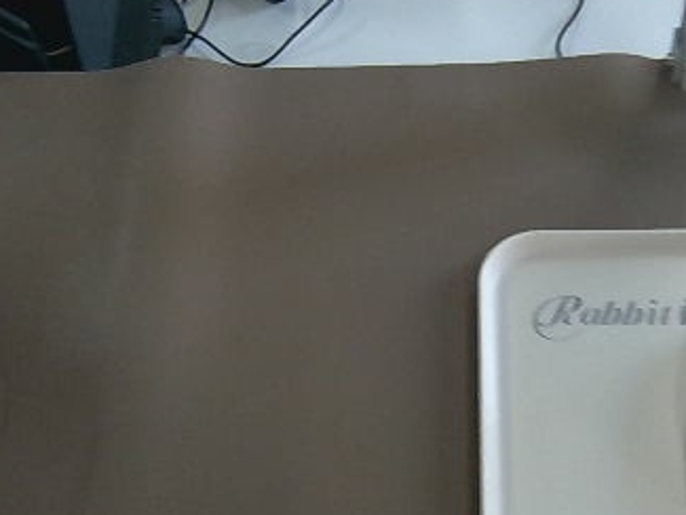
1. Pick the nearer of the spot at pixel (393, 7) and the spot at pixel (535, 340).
spot at pixel (535, 340)
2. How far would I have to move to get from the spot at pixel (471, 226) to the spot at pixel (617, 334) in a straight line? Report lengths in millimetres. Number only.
107
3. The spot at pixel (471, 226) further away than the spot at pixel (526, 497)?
yes
